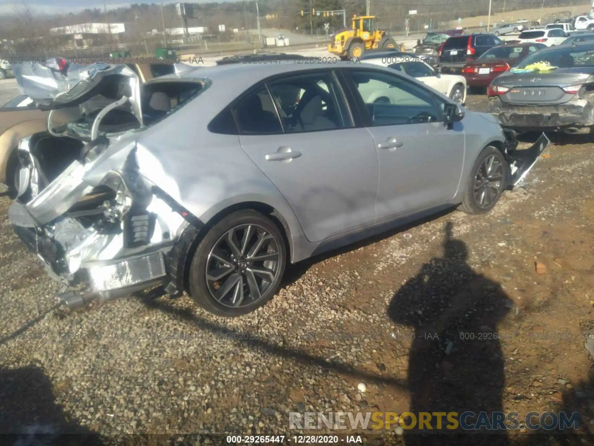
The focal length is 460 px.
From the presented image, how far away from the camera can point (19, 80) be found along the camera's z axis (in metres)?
3.54

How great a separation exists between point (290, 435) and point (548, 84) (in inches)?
270

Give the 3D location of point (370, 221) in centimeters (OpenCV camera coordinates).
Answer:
(63, -1, 394)

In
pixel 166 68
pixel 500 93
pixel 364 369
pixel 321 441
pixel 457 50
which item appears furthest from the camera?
pixel 457 50

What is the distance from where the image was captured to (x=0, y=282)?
163 inches

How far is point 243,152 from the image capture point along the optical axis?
10.4 ft

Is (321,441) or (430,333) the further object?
(430,333)

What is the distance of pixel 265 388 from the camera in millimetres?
2775

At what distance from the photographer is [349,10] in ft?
182

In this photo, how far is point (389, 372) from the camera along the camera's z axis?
2.87 metres

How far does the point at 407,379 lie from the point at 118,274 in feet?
6.15

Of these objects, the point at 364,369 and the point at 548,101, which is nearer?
the point at 364,369

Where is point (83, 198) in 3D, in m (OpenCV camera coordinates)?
(-1.40, -0.16, 3.04)

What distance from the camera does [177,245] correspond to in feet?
9.68

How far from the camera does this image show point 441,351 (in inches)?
119

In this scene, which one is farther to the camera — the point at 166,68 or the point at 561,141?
the point at 561,141

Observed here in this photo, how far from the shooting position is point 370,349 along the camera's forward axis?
3064 millimetres

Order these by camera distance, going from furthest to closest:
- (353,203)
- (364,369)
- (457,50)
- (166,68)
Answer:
(457,50), (166,68), (353,203), (364,369)

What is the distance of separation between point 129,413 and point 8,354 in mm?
1197

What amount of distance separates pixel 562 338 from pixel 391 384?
1.24 meters

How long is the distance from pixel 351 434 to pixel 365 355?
625mm

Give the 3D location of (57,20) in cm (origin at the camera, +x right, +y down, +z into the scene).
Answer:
(-1250, -1056, 2417)

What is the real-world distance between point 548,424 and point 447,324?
3.09 feet
